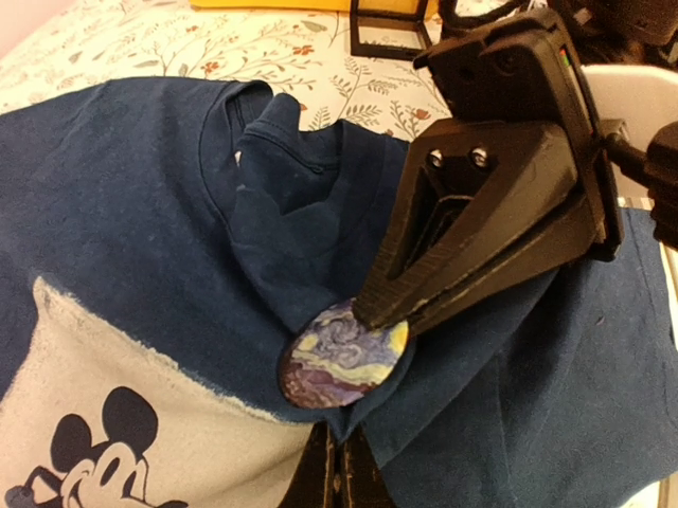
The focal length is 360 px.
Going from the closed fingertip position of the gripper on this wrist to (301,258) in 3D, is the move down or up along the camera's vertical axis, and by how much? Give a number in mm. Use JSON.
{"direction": "up", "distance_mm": 48}

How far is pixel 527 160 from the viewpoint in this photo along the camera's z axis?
0.087m

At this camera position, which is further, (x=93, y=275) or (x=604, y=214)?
(x=93, y=275)

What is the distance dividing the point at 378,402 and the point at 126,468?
102 millimetres

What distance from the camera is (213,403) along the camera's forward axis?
0.397 feet

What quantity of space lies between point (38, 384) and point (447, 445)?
179 millimetres

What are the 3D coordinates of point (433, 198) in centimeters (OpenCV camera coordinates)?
(3.6, -1.9, 12.9)

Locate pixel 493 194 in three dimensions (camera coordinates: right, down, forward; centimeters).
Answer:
(4.3, -1.5, 9.2)

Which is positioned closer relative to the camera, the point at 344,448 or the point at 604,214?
the point at 344,448

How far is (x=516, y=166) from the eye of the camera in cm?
8.9

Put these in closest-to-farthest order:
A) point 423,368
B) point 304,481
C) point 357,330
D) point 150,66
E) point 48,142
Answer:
1. point 304,481
2. point 357,330
3. point 423,368
4. point 48,142
5. point 150,66

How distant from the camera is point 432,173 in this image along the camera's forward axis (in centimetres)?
12.8

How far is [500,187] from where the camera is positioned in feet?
0.299

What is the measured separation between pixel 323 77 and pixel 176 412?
0.227 m

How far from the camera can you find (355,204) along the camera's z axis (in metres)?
0.165

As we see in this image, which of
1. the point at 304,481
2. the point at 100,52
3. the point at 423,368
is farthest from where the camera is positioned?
the point at 100,52

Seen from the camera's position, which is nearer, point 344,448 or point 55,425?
point 344,448

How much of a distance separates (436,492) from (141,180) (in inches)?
8.02

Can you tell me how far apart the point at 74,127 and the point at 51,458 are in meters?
0.215

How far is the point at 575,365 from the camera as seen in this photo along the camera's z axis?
0.451 ft

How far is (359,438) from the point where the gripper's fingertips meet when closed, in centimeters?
1.8

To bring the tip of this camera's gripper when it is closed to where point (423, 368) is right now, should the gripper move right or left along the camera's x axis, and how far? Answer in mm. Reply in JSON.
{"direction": "right", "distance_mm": 32}

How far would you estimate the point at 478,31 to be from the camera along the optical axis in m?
0.099

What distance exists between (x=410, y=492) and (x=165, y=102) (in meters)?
0.254

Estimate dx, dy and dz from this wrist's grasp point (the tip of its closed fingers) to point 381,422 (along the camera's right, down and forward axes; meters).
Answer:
(0.016, 0.010, 0.025)

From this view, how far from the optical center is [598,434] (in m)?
0.119

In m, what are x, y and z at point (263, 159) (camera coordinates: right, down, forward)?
(-0.036, -0.044, 0.171)
